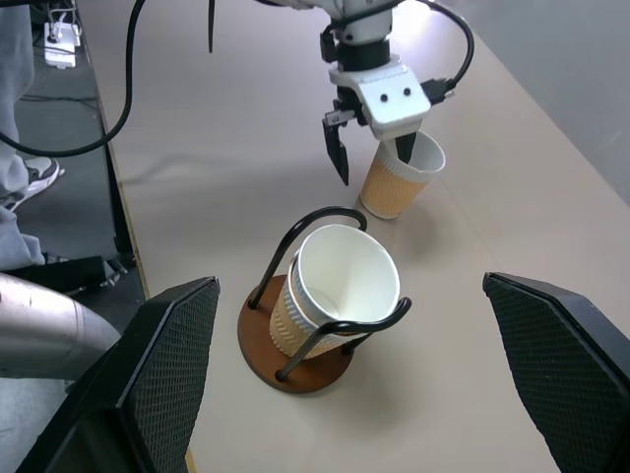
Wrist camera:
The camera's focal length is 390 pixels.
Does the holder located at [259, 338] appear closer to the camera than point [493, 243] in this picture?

yes

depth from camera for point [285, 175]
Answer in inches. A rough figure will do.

Close to 17 in.

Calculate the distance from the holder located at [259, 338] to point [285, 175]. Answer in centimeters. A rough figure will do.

I get 20 cm.

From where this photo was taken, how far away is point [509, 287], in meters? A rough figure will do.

Roughly 0.09 m.

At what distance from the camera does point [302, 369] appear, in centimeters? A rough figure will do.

About 32 cm from the camera.

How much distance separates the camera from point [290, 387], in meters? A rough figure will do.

Somewhere near 0.31 m.

